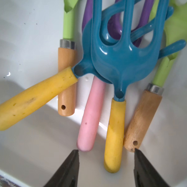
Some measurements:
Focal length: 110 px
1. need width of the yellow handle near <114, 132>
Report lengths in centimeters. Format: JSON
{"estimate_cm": 2.2}
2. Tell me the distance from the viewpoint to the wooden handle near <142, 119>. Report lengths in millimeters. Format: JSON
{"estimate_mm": 129}
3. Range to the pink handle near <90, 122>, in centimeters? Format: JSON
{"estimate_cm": 13.6}
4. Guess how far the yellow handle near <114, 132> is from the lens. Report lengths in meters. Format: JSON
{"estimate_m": 0.129}
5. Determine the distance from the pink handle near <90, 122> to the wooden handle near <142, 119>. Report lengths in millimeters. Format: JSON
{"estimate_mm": 65}
